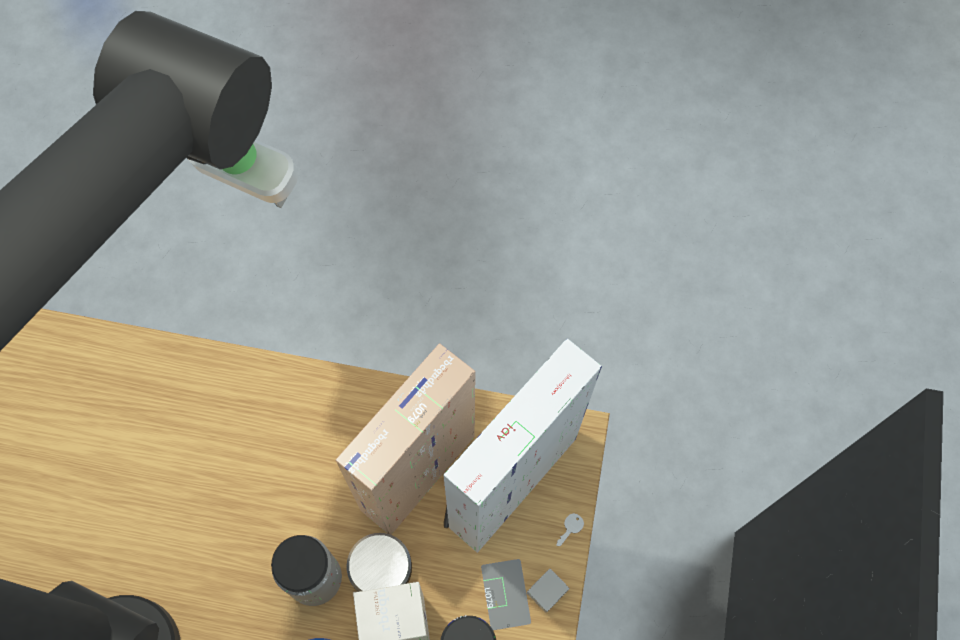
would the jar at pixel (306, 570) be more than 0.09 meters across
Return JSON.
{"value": false}
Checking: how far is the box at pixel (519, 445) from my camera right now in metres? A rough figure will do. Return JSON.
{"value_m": 1.1}
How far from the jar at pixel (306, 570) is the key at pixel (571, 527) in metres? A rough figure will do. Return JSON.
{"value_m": 0.4}
